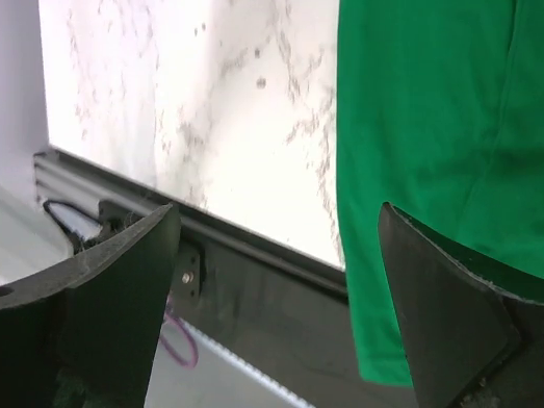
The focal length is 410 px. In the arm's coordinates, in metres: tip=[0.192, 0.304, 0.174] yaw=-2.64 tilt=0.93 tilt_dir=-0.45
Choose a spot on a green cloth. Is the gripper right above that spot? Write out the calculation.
Green cloth: pixel (477, 28)
Where the gripper would land: (421, 161)
Gap right in the picture ≈ 0.030 m
Gap up in the picture ≈ 0.083 m
Picture right, in the arm's axes = (cos(yaw), sin(yaw)) = (cos(-2.64), sin(-2.64)) = (-0.877, -0.481)
Picture up, in the arm's axes = (-sin(yaw), cos(yaw)) = (0.481, -0.877)
Move = gap right * picture right + gap up * picture up = 0.030 * (-0.877, -0.481) + 0.083 * (0.481, -0.877) = (0.014, -0.087) m
New position = tip + move = (0.192, 0.304) + (0.014, -0.087) = (0.206, 0.217) m
Length of the move = sqrt(0.014^2 + (-0.087)^2) = 0.088 m
Lined up (within 0.02 m)? 0.088 >= 0.02, so no
